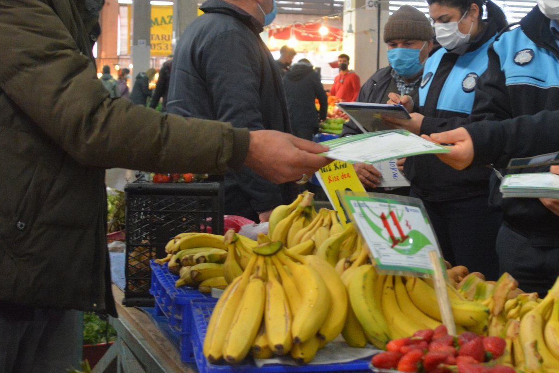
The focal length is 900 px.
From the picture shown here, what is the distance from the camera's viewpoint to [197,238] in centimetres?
265

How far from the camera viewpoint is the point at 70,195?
2083 millimetres

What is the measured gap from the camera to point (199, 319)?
2.11 m

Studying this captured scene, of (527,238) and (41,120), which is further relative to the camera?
(527,238)

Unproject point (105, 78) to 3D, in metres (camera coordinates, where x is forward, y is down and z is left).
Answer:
(19.90, -2.36, 3.74)

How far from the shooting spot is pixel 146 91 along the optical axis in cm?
1374

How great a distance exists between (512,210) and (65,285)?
1.39 metres

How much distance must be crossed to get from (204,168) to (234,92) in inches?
60.3

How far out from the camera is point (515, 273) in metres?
2.85

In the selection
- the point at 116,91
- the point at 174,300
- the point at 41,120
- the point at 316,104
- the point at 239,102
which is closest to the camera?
the point at 41,120

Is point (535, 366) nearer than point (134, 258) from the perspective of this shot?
Yes

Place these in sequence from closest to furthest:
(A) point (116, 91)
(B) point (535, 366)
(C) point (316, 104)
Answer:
(B) point (535, 366) → (C) point (316, 104) → (A) point (116, 91)

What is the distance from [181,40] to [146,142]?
193 cm

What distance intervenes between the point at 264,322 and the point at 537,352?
0.58 metres

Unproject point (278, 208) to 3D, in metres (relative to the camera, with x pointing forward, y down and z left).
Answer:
(2.86, 0.07, 0.00)

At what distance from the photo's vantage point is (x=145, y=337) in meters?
2.62

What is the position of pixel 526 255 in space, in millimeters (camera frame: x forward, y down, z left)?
(2819, 222, -783)

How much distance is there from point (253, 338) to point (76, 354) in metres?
0.74

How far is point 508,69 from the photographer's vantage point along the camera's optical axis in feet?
10.0

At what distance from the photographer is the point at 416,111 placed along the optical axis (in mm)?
3977

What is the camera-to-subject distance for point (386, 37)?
576 centimetres

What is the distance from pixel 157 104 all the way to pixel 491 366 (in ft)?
14.5

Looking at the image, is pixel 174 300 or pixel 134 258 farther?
pixel 134 258
